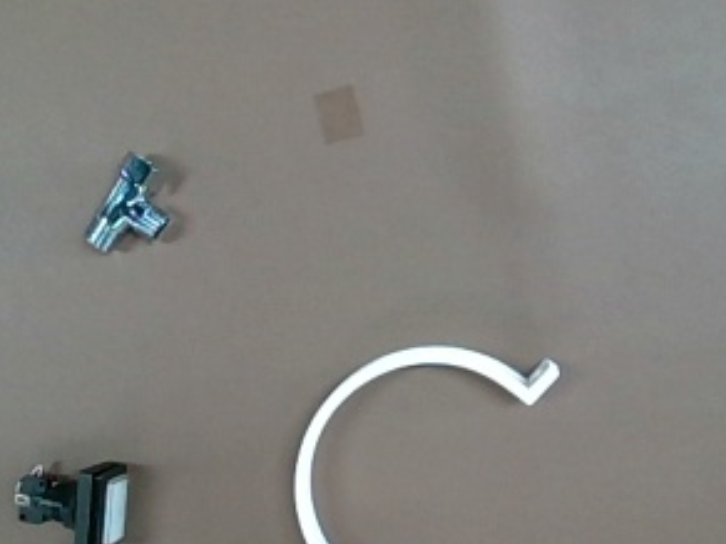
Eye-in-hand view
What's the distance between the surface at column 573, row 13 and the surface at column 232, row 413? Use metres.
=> 0.306 m
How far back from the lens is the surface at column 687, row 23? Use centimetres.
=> 56.2 cm
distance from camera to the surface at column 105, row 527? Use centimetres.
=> 54.7 cm
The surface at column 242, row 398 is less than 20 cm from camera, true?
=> no
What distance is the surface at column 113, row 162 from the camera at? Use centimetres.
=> 57.2 cm
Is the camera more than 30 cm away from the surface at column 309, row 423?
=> yes
